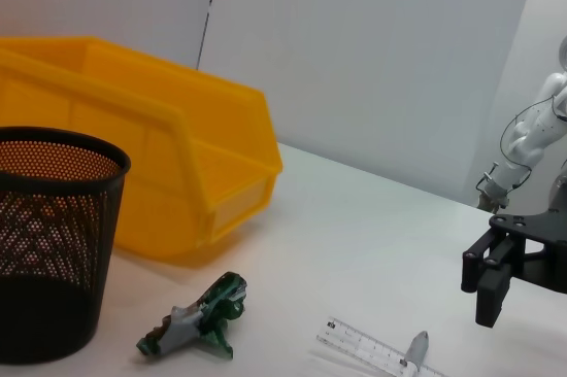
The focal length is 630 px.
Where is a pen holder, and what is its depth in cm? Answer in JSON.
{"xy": [46, 246], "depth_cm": 31.9}
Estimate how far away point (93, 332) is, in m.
0.365
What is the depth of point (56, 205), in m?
0.311
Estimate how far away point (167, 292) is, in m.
0.439
